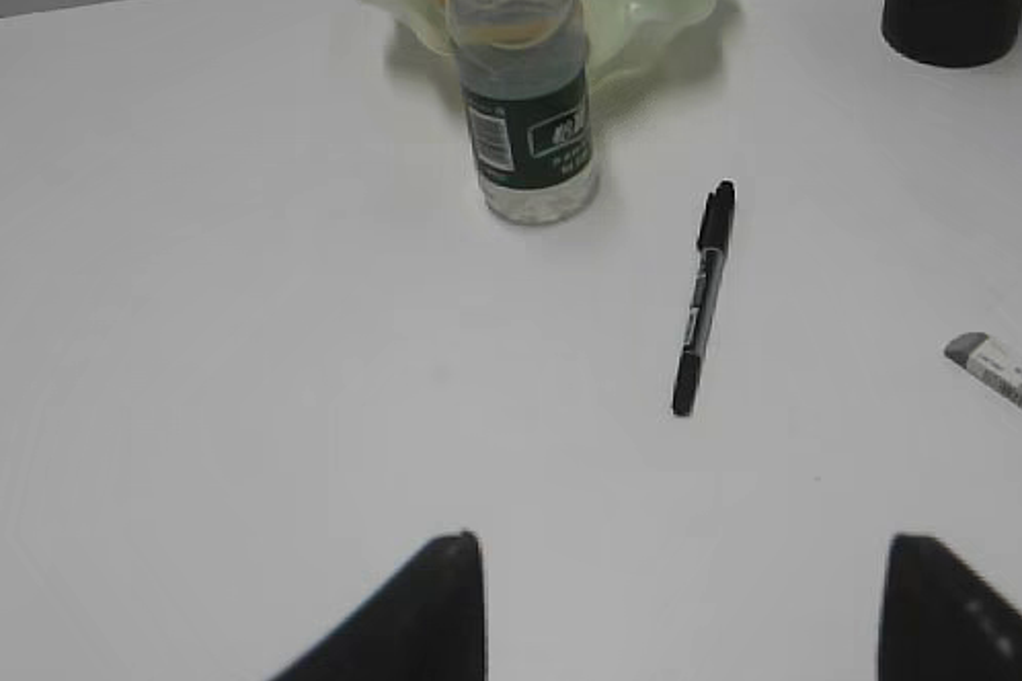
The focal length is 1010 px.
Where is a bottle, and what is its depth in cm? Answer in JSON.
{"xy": [514, 3], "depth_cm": 42.3}
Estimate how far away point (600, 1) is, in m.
0.631
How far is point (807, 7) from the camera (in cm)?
61.6
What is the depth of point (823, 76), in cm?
57.0
